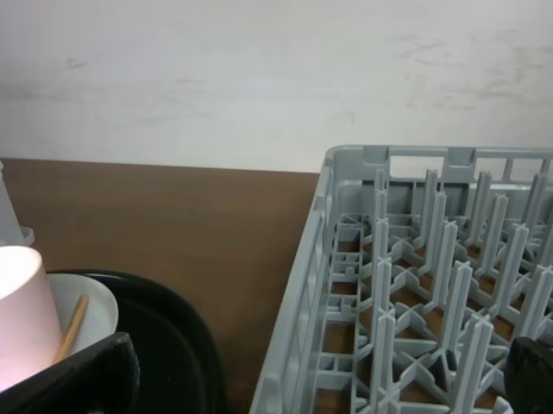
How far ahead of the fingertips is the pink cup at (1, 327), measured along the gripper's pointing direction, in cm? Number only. 13.0
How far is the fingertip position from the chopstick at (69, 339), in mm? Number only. 303
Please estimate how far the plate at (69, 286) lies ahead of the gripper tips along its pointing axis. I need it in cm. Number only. 22.9
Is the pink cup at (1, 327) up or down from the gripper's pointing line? down
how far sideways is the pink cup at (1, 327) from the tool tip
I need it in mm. left 216
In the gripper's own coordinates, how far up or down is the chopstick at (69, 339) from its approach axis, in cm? down 15.1
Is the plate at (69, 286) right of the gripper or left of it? left
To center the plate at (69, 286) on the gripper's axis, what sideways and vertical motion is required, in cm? left 23.9, then down 14.3
